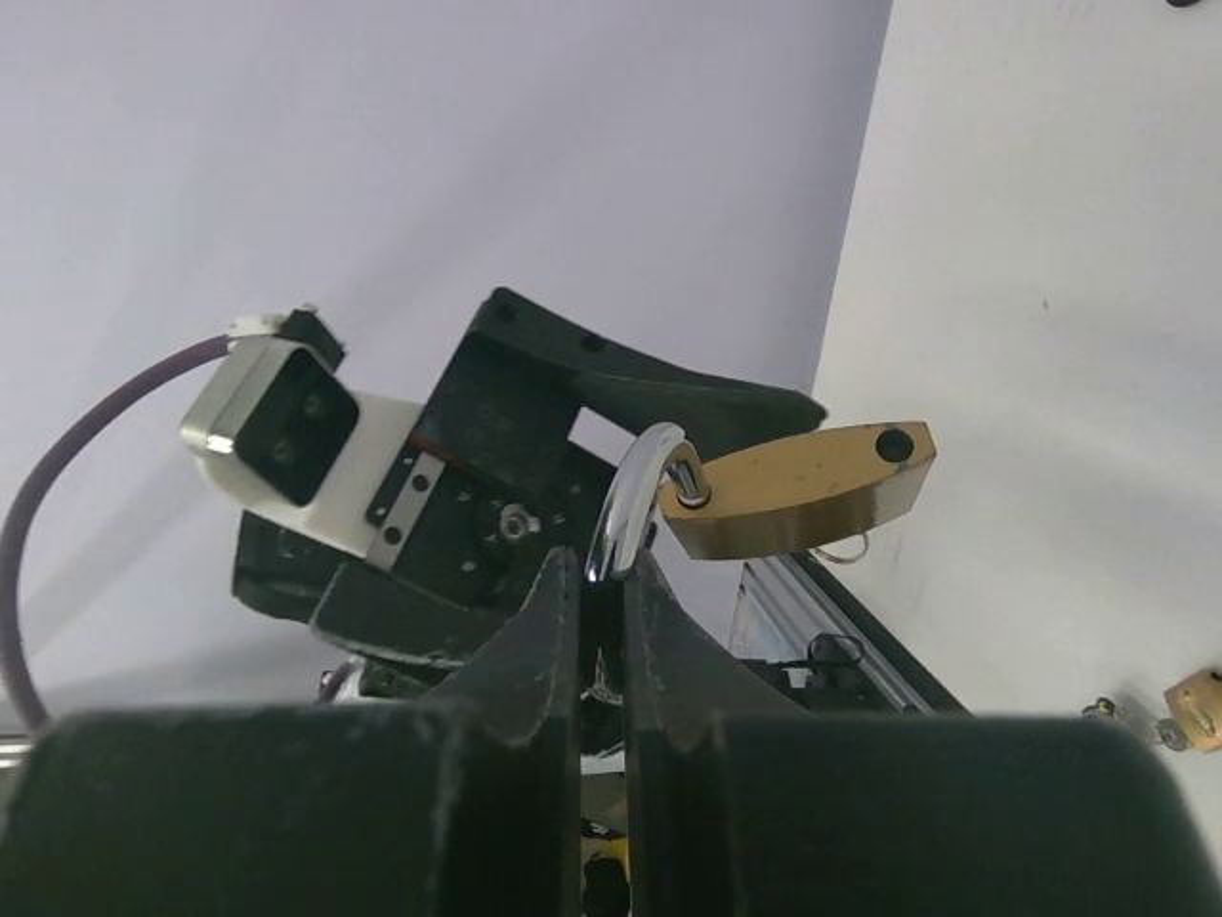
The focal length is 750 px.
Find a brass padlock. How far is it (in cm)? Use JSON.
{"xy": [804, 491], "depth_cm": 17.3}
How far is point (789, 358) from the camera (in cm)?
84.0
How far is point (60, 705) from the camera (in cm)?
80.5
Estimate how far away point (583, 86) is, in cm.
71.1
